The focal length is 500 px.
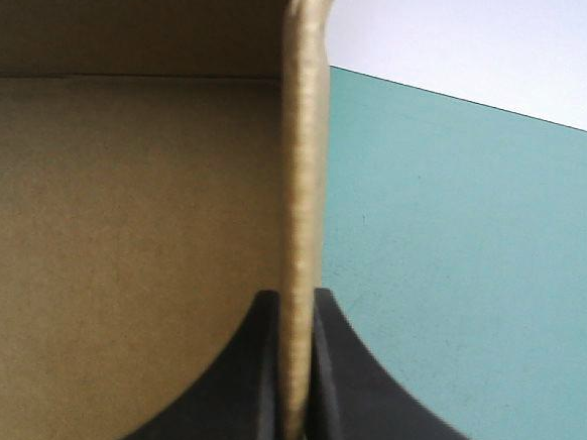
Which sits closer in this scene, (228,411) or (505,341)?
(228,411)

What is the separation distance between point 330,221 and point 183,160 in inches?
13.86

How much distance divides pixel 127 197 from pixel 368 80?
1.650 feet

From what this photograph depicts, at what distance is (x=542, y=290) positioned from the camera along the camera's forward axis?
505 mm

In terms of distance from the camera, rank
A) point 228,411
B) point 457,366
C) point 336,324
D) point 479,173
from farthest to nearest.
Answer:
point 479,173 → point 457,366 → point 336,324 → point 228,411

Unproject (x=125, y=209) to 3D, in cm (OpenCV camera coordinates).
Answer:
(-7.0, -0.4, 20.8)

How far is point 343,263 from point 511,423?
0.203 metres

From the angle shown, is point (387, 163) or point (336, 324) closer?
point (336, 324)

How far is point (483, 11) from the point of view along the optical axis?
641mm

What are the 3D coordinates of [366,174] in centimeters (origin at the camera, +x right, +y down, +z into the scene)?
(8.5, -5.3, 57.7)

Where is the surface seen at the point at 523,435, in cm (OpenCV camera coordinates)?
(19.6, 18.3, 44.1)

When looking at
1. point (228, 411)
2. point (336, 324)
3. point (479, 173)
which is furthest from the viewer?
point (479, 173)

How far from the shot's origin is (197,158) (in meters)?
0.206

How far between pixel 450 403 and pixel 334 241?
0.609ft

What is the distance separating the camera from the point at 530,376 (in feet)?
1.524

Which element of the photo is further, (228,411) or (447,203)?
(447,203)

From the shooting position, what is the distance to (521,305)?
498mm

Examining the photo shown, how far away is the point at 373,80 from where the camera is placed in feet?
2.129

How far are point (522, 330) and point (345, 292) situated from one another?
17.0cm

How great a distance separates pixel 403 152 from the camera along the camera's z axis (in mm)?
591

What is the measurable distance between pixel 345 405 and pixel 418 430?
0.011 meters

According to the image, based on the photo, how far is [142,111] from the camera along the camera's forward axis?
0.206 metres

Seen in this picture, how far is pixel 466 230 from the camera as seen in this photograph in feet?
1.768
